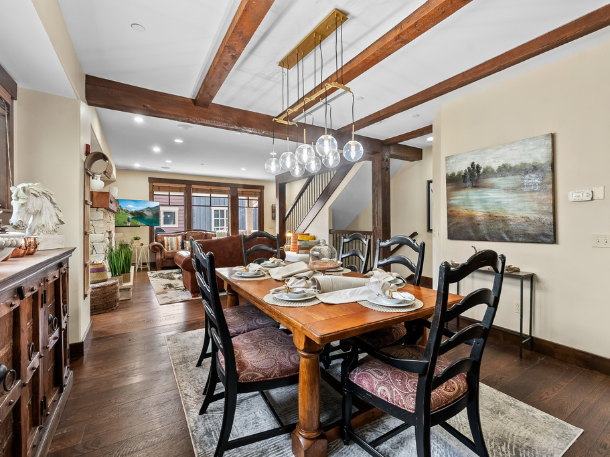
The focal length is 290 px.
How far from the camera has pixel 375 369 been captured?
1.29m

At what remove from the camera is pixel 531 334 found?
2551 millimetres

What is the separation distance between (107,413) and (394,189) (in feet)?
18.0

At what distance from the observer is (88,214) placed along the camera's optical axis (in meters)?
2.92

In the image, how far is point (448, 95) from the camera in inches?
120

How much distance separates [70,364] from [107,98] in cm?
242

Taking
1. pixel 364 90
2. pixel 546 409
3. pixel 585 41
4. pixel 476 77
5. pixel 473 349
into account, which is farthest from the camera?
pixel 364 90

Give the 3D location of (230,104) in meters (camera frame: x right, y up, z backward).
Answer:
(-0.87, 1.46, -3.39)

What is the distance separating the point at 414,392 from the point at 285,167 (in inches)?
81.7

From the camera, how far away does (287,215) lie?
7576 mm

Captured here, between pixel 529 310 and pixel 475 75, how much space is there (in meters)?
2.17

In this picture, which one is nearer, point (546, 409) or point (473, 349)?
point (473, 349)

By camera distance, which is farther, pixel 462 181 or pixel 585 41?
pixel 462 181

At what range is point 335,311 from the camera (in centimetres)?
138

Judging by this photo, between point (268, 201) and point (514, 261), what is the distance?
297 inches

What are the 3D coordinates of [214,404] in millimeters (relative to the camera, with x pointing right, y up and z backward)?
(-566, -1106, -1818)

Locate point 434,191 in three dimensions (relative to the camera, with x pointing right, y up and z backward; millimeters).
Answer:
(1634, 463, -3586)

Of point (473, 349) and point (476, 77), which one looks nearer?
point (473, 349)

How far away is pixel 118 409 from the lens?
5.89 feet

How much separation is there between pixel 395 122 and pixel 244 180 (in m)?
6.01

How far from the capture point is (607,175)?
6.96ft

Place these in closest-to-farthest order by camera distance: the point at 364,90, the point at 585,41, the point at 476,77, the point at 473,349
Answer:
1. the point at 473,349
2. the point at 585,41
3. the point at 476,77
4. the point at 364,90

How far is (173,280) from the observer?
5701mm
